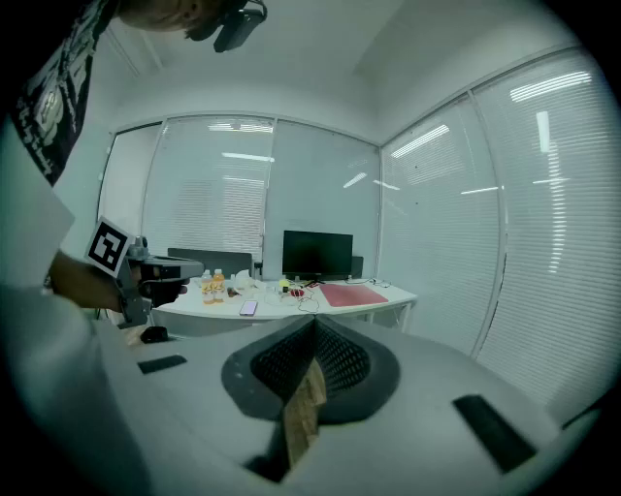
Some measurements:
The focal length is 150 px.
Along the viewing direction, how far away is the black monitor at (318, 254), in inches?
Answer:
48.9 in
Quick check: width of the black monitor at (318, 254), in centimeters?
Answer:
39.2 cm
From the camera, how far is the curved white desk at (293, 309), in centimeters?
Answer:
81.6 cm
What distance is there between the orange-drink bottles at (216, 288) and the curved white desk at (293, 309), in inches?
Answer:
18.6 in
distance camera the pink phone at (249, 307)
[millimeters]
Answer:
756 mm
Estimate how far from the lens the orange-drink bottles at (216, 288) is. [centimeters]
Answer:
75.5 cm
